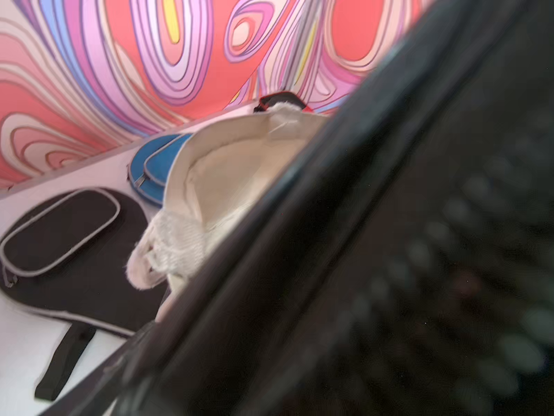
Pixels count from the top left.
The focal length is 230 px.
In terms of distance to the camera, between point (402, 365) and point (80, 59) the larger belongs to point (80, 59).
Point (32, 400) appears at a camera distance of 276 mm.
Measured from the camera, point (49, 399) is 275 mm away.
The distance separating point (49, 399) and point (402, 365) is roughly 409 mm.
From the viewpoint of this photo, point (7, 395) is 272 mm away.
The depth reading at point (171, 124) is 611 mm.
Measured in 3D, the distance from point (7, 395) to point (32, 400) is 27 mm.
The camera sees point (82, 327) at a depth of 314 mm.
